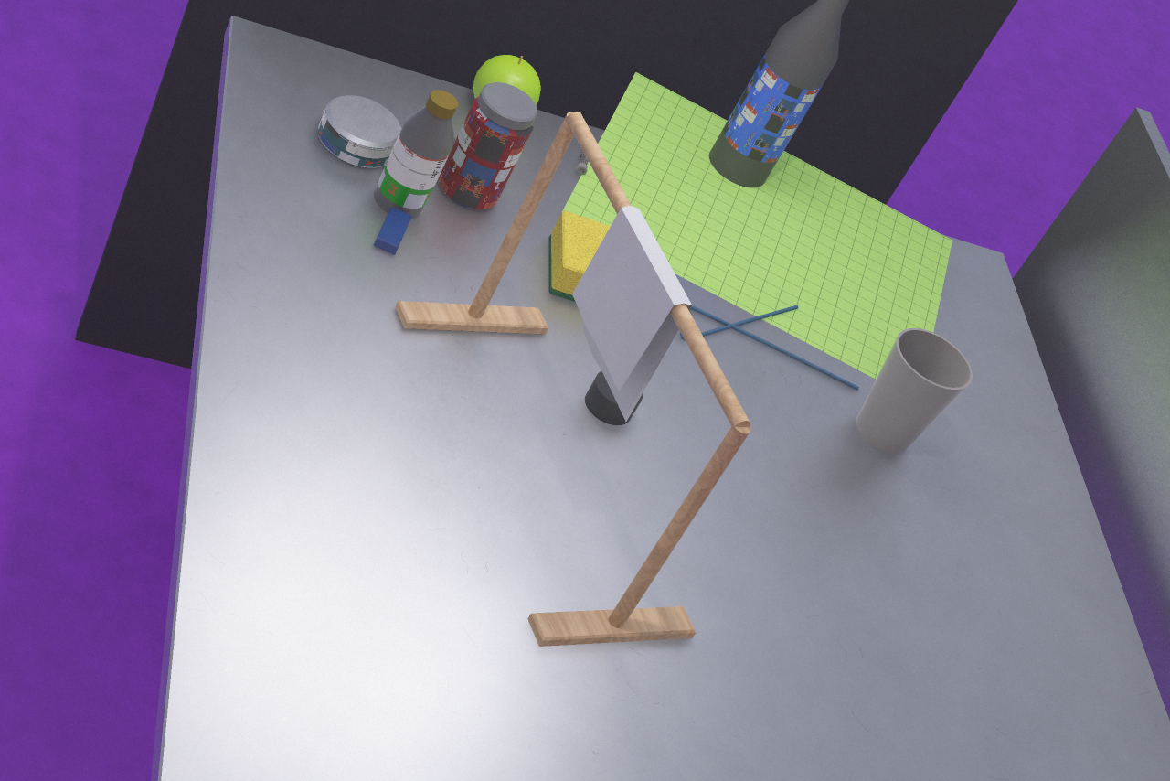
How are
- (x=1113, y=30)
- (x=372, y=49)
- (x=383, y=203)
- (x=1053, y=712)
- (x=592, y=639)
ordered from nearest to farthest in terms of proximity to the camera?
(x=592, y=639) < (x=1053, y=712) < (x=383, y=203) < (x=372, y=49) < (x=1113, y=30)

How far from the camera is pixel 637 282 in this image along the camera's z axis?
5.702 feet

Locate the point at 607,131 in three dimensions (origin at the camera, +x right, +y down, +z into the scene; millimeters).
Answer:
(26, -305, 2372)

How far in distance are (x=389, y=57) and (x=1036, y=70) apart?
8.951 ft

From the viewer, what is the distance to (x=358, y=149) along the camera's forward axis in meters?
2.101

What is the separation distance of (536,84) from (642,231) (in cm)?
56.7

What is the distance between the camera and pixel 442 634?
169.8cm

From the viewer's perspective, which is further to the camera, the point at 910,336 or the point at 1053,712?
the point at 910,336

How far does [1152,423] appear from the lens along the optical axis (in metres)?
2.234

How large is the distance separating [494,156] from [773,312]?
36.8cm

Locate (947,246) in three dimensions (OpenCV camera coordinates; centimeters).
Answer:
(45.0, -17.9, 250.3)

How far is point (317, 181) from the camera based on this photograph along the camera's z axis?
2.075m

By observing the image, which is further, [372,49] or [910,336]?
[372,49]

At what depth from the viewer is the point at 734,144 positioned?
2381mm

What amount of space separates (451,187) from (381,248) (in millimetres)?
137

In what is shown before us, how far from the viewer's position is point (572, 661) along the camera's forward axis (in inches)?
68.37

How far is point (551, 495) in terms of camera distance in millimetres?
1878
